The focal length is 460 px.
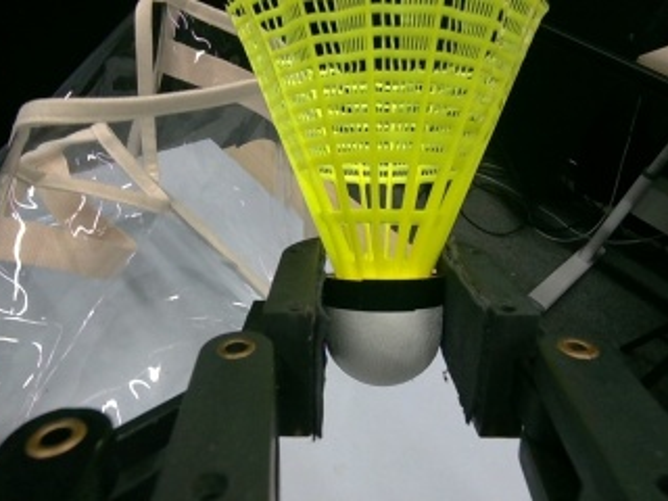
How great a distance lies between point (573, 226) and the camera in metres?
1.67

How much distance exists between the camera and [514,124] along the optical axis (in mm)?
1685

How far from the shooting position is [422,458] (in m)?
0.31

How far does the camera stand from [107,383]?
307 mm

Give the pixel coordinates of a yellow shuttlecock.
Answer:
(383, 136)

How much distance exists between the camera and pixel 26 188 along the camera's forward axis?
0.892 ft

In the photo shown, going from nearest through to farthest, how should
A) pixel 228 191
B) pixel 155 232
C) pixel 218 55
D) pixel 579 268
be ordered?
pixel 218 55, pixel 155 232, pixel 228 191, pixel 579 268

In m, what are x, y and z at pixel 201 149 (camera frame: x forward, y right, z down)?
(0.526, -0.152, -0.117)

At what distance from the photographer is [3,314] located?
0.32 meters

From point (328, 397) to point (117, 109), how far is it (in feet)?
0.76

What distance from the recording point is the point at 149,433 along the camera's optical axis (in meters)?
0.06

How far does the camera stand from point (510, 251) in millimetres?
1537

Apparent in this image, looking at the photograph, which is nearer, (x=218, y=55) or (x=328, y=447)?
(x=328, y=447)

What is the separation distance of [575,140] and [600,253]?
1.363 feet

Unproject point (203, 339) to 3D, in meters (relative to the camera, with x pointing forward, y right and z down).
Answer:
(0.346, -0.099, 0.067)

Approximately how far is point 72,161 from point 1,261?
0.305 ft

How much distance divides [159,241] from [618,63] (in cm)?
84.3

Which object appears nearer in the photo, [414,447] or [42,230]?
[42,230]
